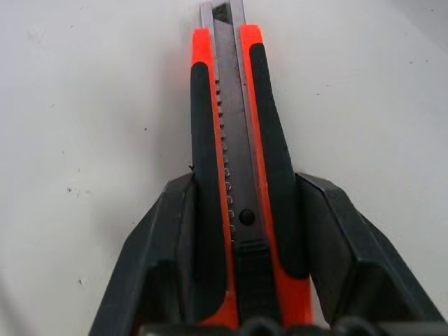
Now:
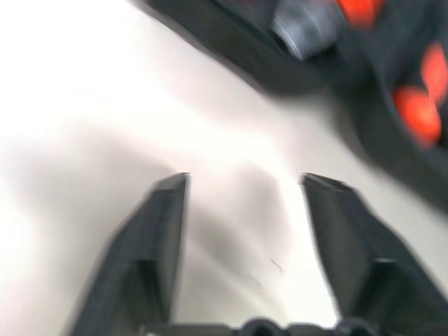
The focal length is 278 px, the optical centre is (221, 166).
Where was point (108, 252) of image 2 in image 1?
on the gripper
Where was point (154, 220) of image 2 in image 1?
on the gripper
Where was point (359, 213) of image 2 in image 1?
on the gripper
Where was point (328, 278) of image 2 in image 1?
on the gripper
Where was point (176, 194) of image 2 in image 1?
on the gripper
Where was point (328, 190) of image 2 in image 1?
on the gripper
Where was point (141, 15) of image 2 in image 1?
out of view
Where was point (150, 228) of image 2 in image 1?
on the gripper
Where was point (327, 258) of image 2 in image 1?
on the gripper
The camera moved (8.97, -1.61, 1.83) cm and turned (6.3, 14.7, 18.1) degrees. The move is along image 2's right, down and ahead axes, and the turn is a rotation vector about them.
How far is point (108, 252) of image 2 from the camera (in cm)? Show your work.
In image 1: it moves with the camera, so can't triangulate
Estimated depth ≈ 6.3 cm
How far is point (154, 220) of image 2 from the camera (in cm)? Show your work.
In image 1: it moves with the camera, so can't triangulate
Estimated depth ≈ 6.9 cm
